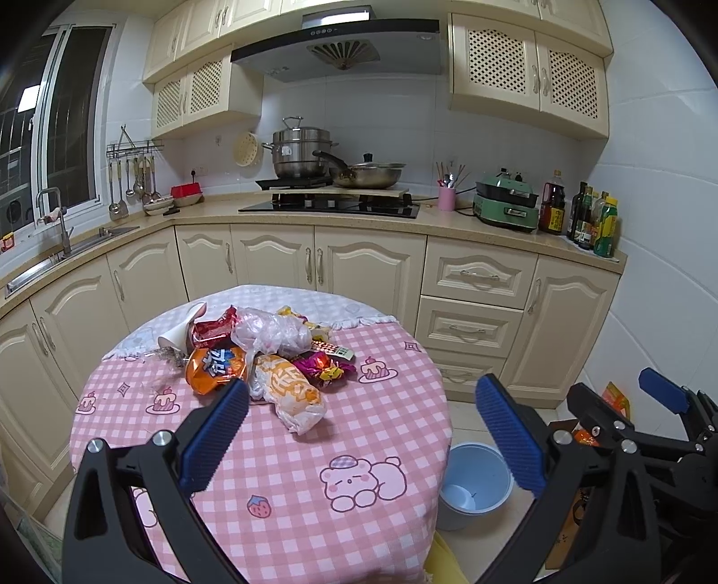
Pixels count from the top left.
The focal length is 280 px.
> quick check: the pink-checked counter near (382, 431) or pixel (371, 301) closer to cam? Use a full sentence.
In the comparison between the pink-checked counter near (382, 431) and pixel (371, 301), the closer to the camera is the pink-checked counter near (382, 431).
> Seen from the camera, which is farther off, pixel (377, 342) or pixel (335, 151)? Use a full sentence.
Of pixel (377, 342) and pixel (335, 151), the one sitting further away is pixel (335, 151).
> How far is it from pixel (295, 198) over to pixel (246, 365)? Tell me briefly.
From pixel (295, 198) to pixel (246, 365) it is 101.2 centimeters.
